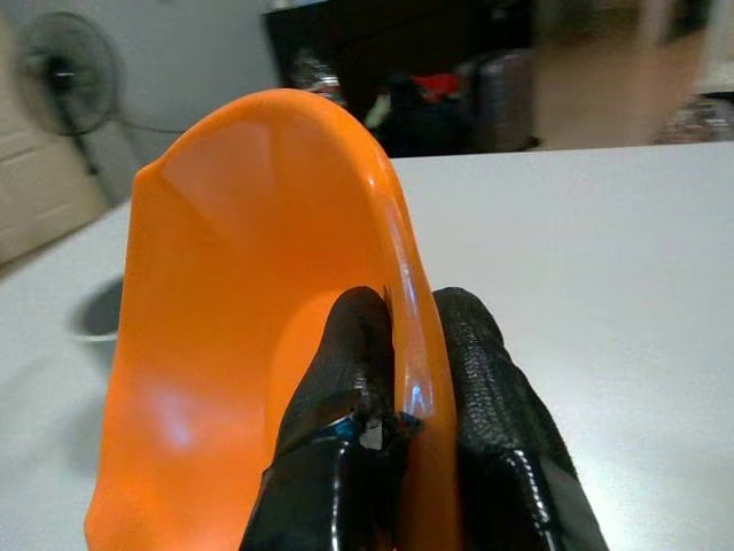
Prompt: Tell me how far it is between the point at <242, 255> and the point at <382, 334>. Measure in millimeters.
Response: 103 millimetres

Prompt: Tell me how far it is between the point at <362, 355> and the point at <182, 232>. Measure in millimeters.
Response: 121 millimetres

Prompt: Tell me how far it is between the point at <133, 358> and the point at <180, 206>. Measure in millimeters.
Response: 68 millimetres

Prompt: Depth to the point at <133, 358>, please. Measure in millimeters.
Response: 186 millimetres

